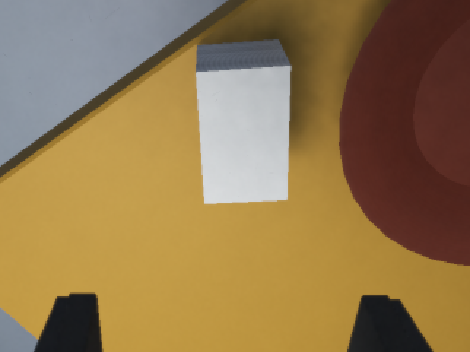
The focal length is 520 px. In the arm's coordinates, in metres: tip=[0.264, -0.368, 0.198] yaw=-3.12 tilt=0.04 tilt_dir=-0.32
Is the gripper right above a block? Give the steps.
Block: pixel (244, 120)
Where the gripper would land: (216, 131)
Offset right in the picture ≈ 0.010 m
Offset up in the picture ≈ 0.005 m
Picture right, in the arm's axes = (cos(yaw), sin(yaw)) = (cos(-3.12), sin(-3.12)) = (-1.000, -0.022)
Picture up, in the arm's axes = (-sin(yaw), cos(yaw)) = (0.022, -1.000)
Move = offset right · picture right + offset up · picture up = 0.010 · (-1.000, -0.022) + 0.005 · (0.022, -1.000) = (-0.010, -0.005) m
Goal = tip + move = (0.264, -0.368) + (-0.010, -0.005) = (0.254, -0.373) m
Distance to move = √((-0.010)² + (-0.005)²) = 0.011 m
Lined up (within 0.02 m)? 0.011 < 0.02, so yes
